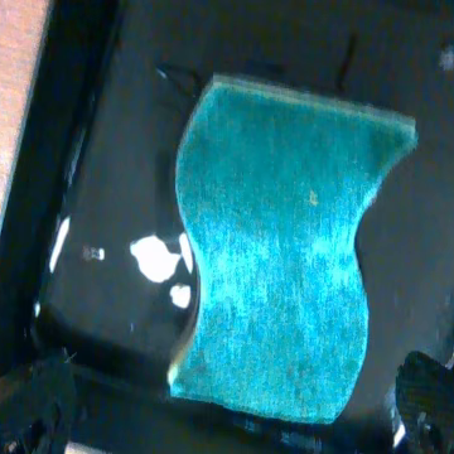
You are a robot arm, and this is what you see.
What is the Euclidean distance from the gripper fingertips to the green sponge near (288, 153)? It measures 85mm.
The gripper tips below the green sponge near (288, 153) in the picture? Yes.
